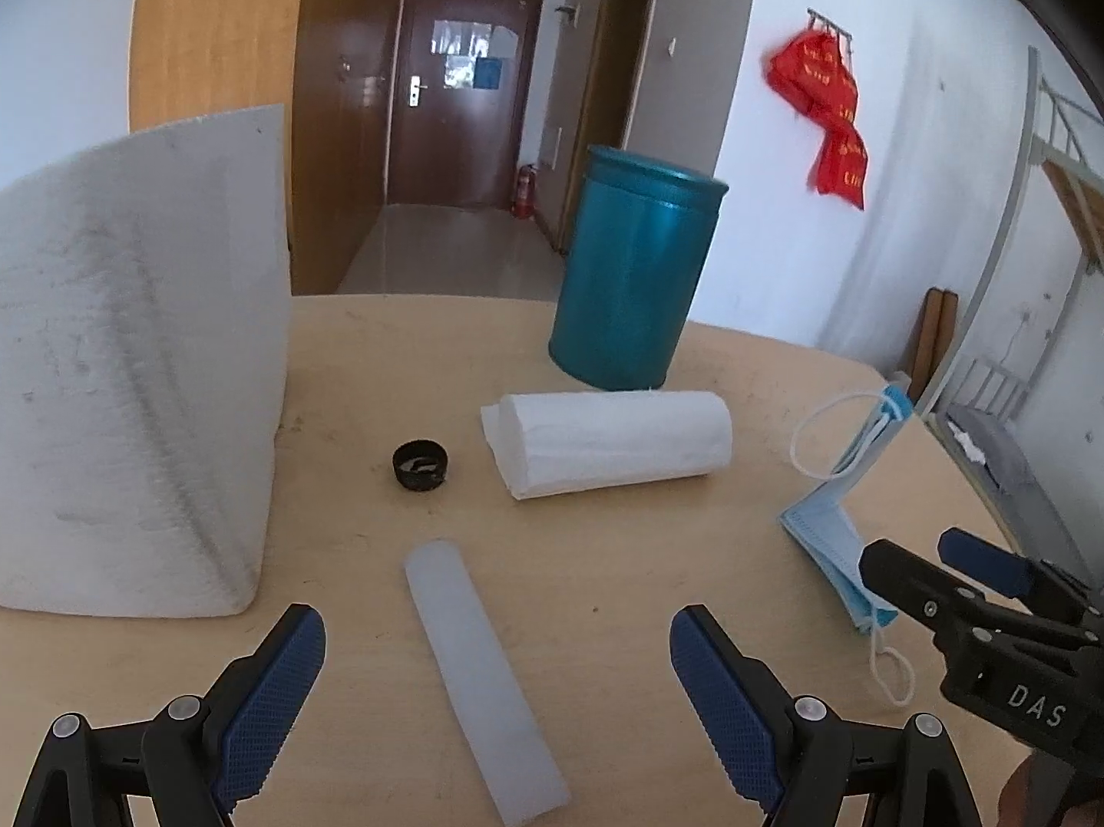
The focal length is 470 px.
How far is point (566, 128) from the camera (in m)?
2.391
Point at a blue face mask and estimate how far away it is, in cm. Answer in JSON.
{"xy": [819, 521], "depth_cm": 21.1}
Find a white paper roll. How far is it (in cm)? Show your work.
Position in the image: (576, 441)
Edge pixels: (603, 393), (614, 485)
Size in pixels = √((614 - 603)² + (485 - 393)²) = 93 px
Physical size ≈ 4.2 cm
Distance = focal length × physical size / size in pixels = 470 × 4.2 / 93 = 21.2 cm
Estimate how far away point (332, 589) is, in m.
0.170
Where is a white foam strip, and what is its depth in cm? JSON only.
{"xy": [524, 781], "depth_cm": 12.6}
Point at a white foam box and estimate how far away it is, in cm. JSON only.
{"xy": [107, 489], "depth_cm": 9.5}
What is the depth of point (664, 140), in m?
1.338
